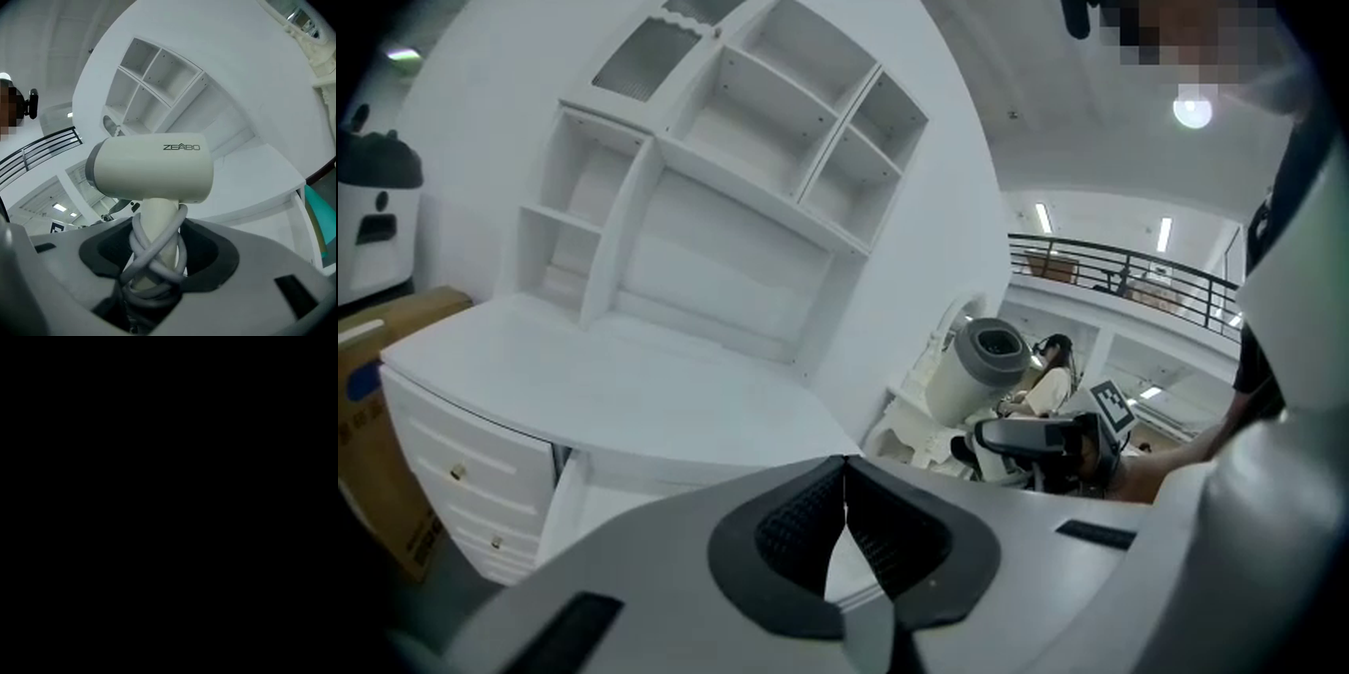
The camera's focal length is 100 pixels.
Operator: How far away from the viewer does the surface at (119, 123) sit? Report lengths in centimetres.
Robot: ~80.9 centimetres.
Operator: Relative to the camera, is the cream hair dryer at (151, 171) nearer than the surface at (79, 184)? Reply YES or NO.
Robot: YES.
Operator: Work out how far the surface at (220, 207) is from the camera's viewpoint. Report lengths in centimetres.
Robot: ~37.4 centimetres.
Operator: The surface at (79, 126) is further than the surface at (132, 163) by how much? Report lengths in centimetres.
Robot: ~173.4 centimetres.
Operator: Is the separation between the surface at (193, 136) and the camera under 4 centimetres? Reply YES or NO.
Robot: NO.
